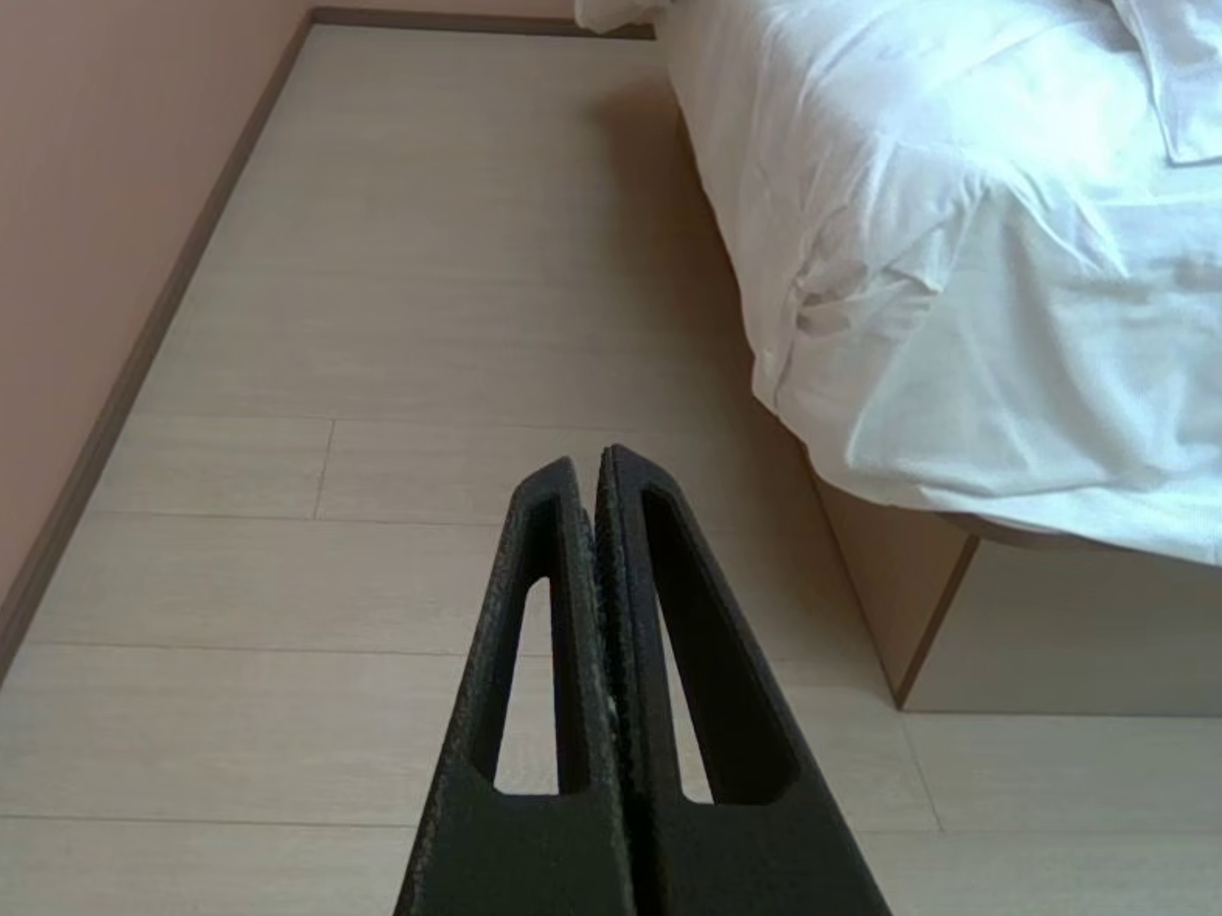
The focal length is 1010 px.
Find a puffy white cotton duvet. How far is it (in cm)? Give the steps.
Pixel: (1110, 346)
Edge pixels: (1030, 527), (1124, 29)
Apparent span = √((1124 − 1030)² + (527 − 29)²) = 507 px
True span ≈ 36.1 cm
Depth = focal length × true span / apparent span = 1010 × 36.1 / 507 = 71.9 cm
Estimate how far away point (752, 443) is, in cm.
130.1
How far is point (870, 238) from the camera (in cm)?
64.9
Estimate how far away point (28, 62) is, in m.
0.99
